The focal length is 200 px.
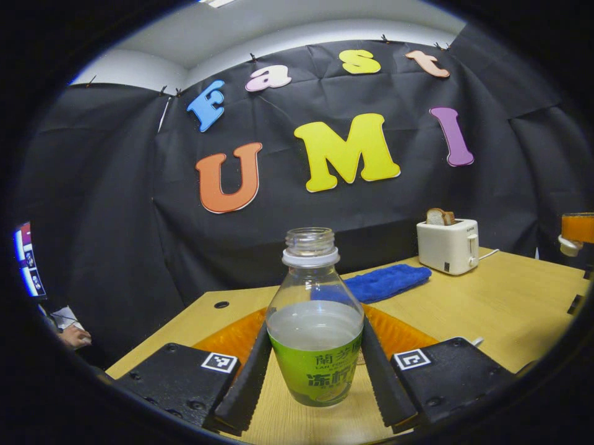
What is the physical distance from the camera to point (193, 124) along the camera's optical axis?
2.461 ft

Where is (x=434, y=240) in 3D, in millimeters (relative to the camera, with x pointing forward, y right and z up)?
(468, 392, -56)

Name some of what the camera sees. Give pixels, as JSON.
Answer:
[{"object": "water bottle", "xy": [315, 327]}, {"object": "table", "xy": [503, 302]}]

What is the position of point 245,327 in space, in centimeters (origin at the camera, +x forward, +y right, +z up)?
(10.4, -3.3, -7.3)

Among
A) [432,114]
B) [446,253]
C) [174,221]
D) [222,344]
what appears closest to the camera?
[222,344]

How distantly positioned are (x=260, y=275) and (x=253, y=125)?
66.7cm

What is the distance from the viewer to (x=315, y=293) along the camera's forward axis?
0.10 m

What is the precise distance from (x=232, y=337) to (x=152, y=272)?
796 millimetres

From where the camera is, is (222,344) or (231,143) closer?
(222,344)

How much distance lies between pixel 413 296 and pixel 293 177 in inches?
21.26

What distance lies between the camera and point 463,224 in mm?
391

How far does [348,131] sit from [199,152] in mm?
614

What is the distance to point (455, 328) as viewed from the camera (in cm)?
20.2

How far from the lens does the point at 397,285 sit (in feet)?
1.33

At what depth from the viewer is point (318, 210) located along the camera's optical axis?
629mm

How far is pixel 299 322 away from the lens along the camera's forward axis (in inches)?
3.60

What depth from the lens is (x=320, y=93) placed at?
62.4cm

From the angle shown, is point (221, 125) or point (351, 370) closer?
point (351, 370)
